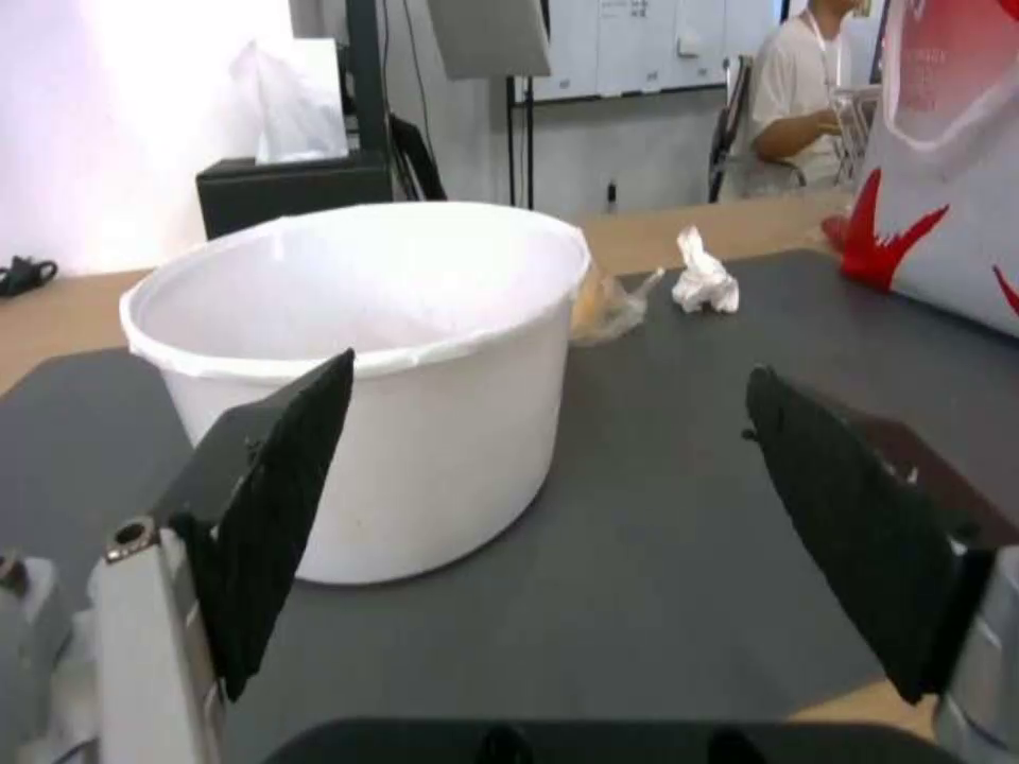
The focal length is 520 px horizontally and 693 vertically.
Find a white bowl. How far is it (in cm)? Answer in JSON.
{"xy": [447, 295], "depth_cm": 36.2}
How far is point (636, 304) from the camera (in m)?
0.435
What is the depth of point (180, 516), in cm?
7.6
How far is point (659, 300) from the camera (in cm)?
48.1
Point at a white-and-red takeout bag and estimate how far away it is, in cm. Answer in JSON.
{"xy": [932, 235], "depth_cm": 43.0}
